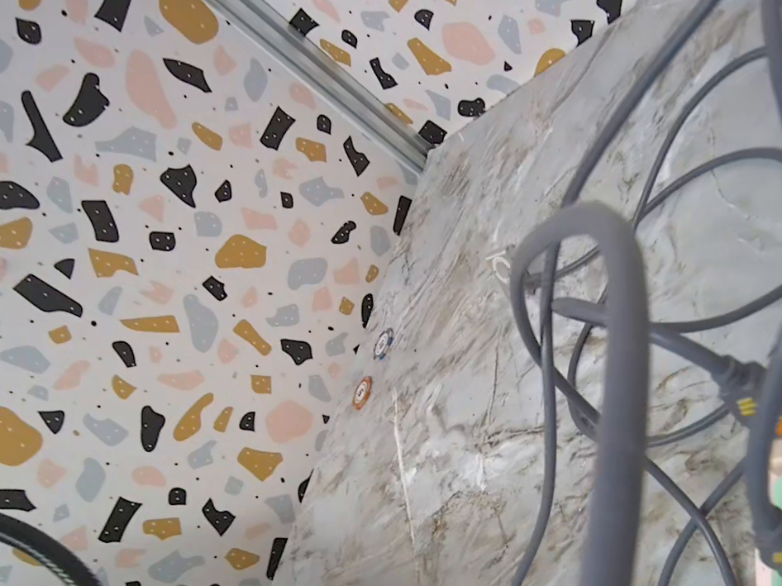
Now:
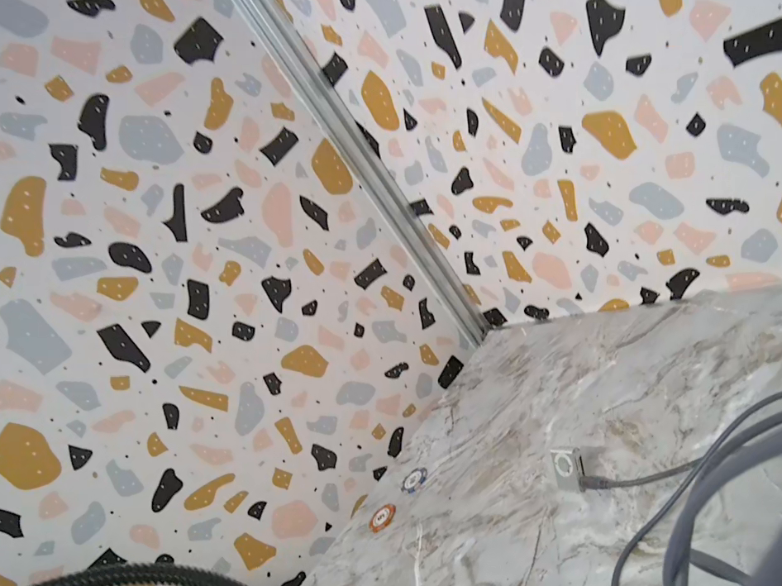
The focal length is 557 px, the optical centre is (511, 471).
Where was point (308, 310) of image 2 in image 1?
[223, 194]
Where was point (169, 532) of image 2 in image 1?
[170, 467]
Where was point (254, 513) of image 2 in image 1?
[246, 426]
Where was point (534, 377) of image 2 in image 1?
[475, 184]
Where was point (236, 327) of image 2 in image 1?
[154, 238]
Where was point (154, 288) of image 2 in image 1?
[50, 222]
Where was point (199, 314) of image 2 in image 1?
[109, 236]
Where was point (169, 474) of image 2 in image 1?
[147, 411]
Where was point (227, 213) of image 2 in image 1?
[91, 109]
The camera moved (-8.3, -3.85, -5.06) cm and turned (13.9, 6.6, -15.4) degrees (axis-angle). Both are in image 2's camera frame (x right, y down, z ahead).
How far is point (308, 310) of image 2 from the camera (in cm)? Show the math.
Same point in image 1: (223, 194)
Lens distortion: small, but non-square pixels can throw off triangulation
Depth ≈ 77.6 cm
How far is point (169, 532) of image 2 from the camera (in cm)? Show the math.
Same point in image 1: (170, 467)
Lens distortion: small
With the camera's turn undone = (170, 467) rotated by (-13.9, -6.6, 15.4) degrees = (68, 499)
Shift in x = 68 - 169 = -101 px
Pixels from centre = 68 - 511 = -443 px
Depth = (focal length * move right - pixels from centre * move ahead) / shift = (557 * (-8.3) - (-443) * (-5.06)) / (-101) = (-4623.1 - 2241.58) / (-101) = -6864.68 / (-101) = 68.0 cm
